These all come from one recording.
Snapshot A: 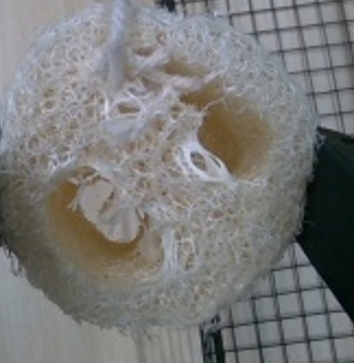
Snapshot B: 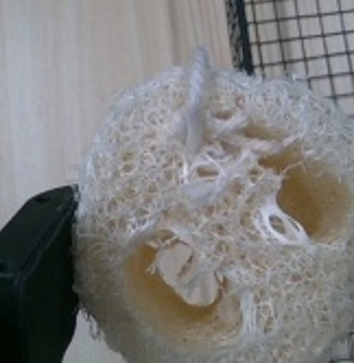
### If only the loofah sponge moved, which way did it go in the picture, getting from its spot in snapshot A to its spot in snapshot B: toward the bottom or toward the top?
toward the bottom

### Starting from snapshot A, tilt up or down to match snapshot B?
up

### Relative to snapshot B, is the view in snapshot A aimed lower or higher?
lower

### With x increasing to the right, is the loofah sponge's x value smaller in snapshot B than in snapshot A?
no

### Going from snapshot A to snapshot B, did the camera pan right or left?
left

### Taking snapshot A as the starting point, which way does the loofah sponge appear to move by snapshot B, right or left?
right

